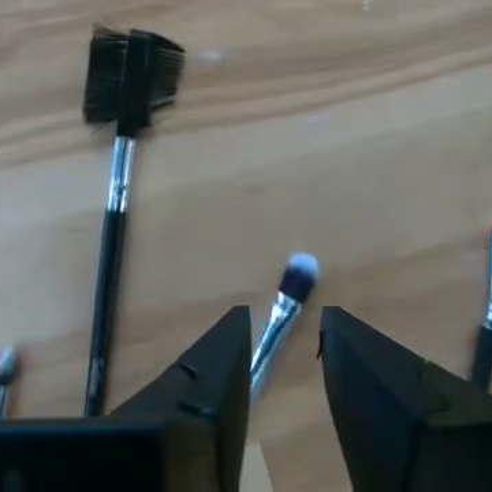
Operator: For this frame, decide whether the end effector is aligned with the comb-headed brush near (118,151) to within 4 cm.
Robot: no
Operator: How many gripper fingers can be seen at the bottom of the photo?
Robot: Two gripper fingers.
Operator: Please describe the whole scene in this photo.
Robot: Several brushes with silver metal parts lie spread out on a light wooden surface with visible grain. One at the left has a wide head with bristles on one side and comb-like teeth on the other, while a smaller one with a pale rounded tip is near the middle. Two dark gripper fingers reach in from the bottom, on either side of the small brush.
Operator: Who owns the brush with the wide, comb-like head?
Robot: I can't tell from the photo who owns it.
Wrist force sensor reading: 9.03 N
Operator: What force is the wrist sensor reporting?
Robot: The wrist sensor is reporting a force of 9.03 N.
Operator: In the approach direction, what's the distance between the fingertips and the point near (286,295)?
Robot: 3.1 cm
